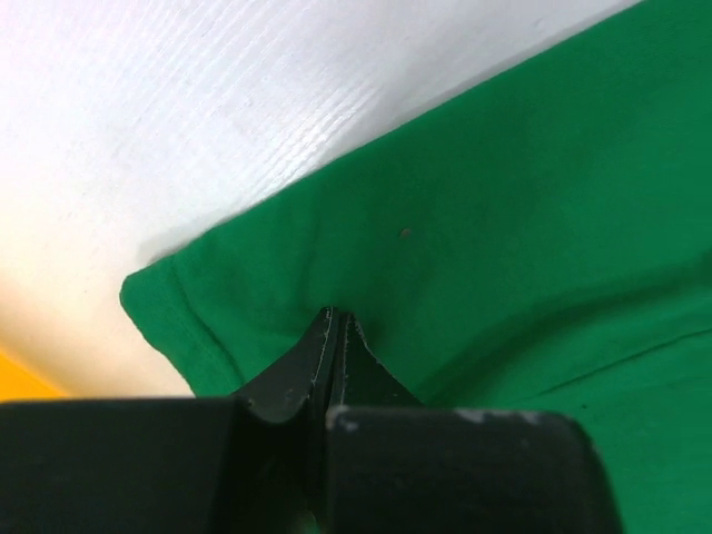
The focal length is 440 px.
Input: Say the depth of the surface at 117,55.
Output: 0.132m
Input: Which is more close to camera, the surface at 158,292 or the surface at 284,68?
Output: The surface at 284,68
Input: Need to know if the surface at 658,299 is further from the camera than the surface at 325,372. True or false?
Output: True
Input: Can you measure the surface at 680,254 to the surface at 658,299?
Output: 0.015m
